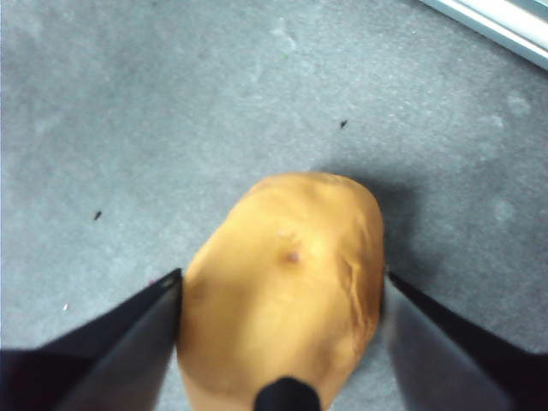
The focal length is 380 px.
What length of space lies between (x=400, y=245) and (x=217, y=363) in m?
0.087

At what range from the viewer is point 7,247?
0.190 metres

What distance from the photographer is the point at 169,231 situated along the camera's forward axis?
6.83 inches

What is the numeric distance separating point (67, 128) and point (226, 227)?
129mm

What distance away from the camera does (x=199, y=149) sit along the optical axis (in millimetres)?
177

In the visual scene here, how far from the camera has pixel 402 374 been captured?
0.355ft

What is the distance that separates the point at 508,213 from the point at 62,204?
19.6cm

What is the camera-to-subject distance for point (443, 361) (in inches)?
3.45

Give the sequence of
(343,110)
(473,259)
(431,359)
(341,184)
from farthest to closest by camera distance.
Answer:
(343,110) > (473,259) > (341,184) > (431,359)

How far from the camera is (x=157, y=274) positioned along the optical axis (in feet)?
0.561

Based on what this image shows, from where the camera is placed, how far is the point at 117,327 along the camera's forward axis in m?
0.090

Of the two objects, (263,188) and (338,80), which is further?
(338,80)

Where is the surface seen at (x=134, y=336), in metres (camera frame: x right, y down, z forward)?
(-0.034, 0.031, 0.090)

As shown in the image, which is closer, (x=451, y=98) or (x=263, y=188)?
(x=263, y=188)

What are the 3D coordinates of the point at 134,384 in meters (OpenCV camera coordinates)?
(-0.035, 0.043, 0.092)

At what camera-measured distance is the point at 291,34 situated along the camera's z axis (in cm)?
17.8

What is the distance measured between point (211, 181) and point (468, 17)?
0.410 feet

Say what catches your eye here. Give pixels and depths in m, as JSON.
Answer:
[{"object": "tan potato", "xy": [287, 300], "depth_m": 0.098}]
